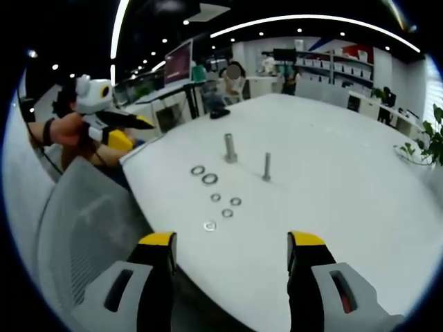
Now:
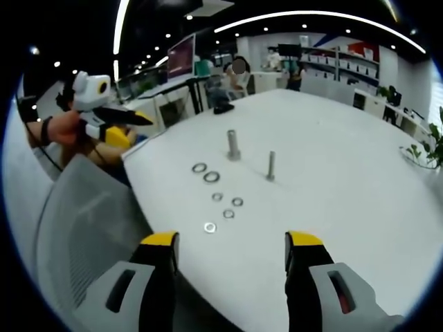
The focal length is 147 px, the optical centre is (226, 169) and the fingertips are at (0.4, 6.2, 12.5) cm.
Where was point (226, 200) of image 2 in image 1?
[225, 200]
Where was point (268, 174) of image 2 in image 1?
[265, 175]
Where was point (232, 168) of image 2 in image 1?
[230, 170]
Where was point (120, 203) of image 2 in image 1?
[120, 205]
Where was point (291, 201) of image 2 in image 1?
[287, 200]
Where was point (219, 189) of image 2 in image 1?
[218, 190]
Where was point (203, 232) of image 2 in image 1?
[203, 230]
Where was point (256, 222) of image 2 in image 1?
[254, 220]
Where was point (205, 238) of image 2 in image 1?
[204, 237]
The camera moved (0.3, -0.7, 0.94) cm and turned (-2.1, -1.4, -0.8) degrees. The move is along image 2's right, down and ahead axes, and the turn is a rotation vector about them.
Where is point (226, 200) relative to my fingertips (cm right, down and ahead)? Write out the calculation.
Match in image 1: (225, 200)
Lens distortion: small
Corrected for the turn = (225, 200) rotated by (2.1, 1.4, 0.8) degrees = (228, 194)
Disparity in y = 194 − 200 = -6 px, too small to triangulate
Estimated depth ≈ 24.9 cm
Right of the camera ≈ 0.0 cm
Down from the camera ≈ 5.5 cm
Offset = (right, down, depth) − fingertips = (0.0, 5.5, 24.9) − (0.4, 6.2, 12.5) = (-0.4, -0.7, 12.4) cm
Between the fingers? no
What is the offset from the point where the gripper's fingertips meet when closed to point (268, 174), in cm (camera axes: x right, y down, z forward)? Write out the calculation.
Match in image 1: (265, 175)
Lens distortion: small
Corrected for the turn = (265, 175) rotated by (2.1, 1.4, 0.8) degrees = (269, 170)
Disparity in y = 170 − 174 = -4 px, too small to triangulate
Estimated depth ≈ 26.9 cm
Right of the camera ≈ 8.0 cm
Down from the camera ≈ 1.0 cm
Offset = (right, down, depth) − fingertips = (8.0, 1.0, 26.9) − (0.4, 6.2, 12.5) = (7.6, -5.2, 14.4) cm
Between the fingers? no
